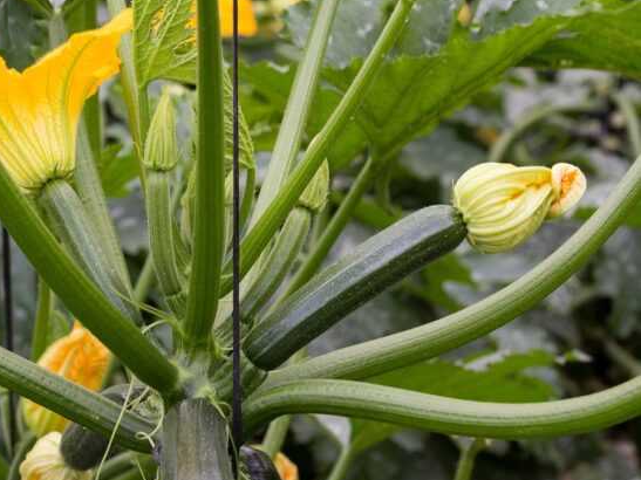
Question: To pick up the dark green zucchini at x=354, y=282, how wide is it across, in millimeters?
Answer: 26mm.

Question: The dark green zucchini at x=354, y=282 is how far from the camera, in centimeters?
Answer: 107.7cm.

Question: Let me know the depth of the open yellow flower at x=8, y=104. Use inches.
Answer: 42.7in.

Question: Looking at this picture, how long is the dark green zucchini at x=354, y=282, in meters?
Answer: 0.141m.

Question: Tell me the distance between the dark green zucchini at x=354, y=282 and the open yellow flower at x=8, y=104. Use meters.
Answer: 0.217m.

